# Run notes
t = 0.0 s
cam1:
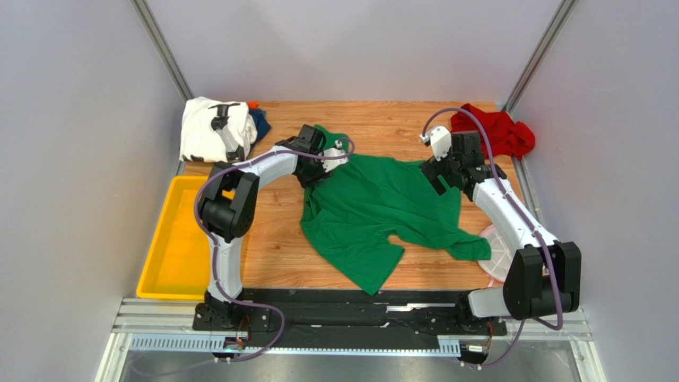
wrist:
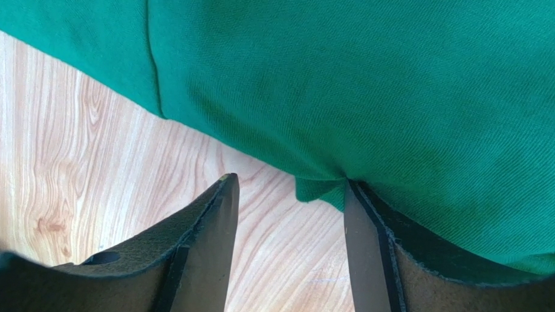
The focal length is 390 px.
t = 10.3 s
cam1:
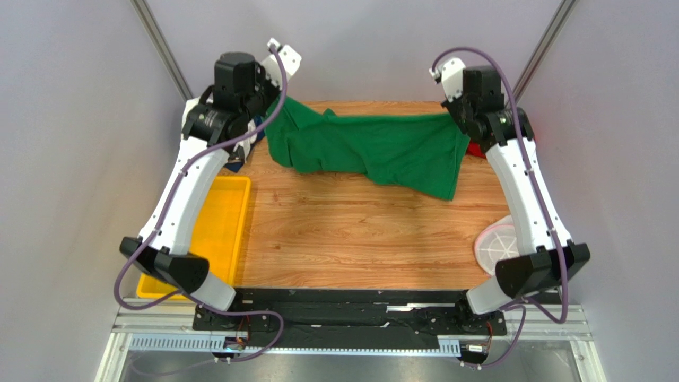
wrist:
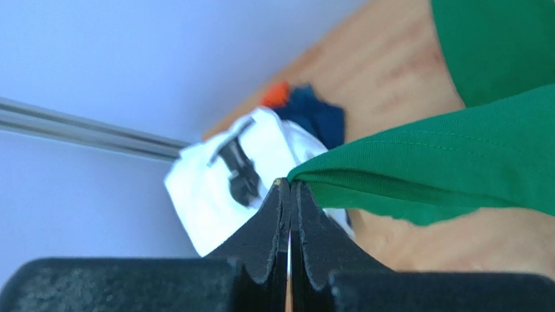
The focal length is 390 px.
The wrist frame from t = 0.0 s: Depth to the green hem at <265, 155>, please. 15.2 cm
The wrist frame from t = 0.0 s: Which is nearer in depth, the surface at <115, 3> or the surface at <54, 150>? the surface at <115, 3>
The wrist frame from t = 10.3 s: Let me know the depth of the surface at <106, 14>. 46.0 cm
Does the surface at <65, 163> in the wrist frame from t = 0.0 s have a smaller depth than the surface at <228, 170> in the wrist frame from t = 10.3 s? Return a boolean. true
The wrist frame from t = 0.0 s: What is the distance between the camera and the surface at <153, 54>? 14.7 cm
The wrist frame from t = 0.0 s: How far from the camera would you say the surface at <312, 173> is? 14.9 cm
